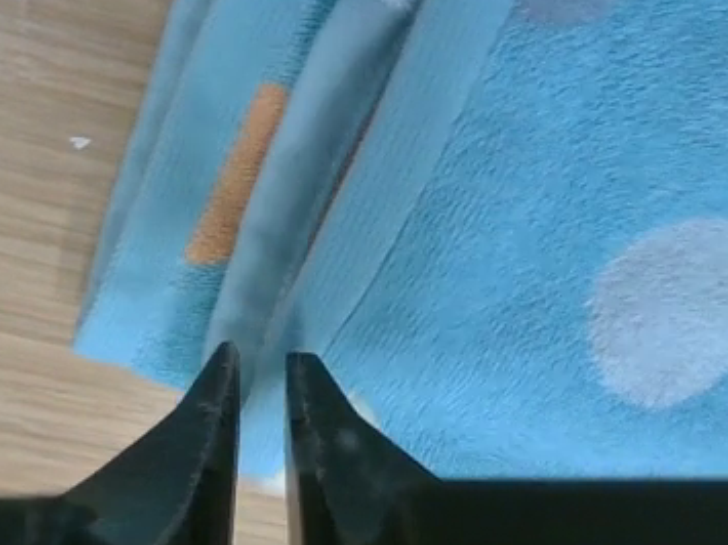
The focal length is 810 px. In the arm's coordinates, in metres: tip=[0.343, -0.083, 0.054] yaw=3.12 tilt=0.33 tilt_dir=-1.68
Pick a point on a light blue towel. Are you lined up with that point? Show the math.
Light blue towel: at (357, 44)
Spot straight below the gripper: (264, 292)
Offset right in the picture ≈ 0.017 m
Offset up in the picture ≈ 0.051 m
Picture right, in the arm's axes = (cos(yaw), sin(yaw)) = (cos(3.12), sin(3.12)) = (-1.000, 0.022)
Picture up, in the arm's axes = (-sin(yaw), cos(yaw)) = (-0.022, -1.000)
Move = offset right × picture right + offset up × picture up = 0.017 × (-1.000, 0.022) + 0.051 × (-0.022, -1.000) = (-0.018, -0.051) m
Target = tip + move = (0.343, -0.083) + (-0.018, -0.051) = (0.325, -0.134) m
Length of the move = √((-0.018)² + (-0.051)²) = 0.054 m
Lined up (within 0.02 m)? 0.054 ≥ 0.02, so no
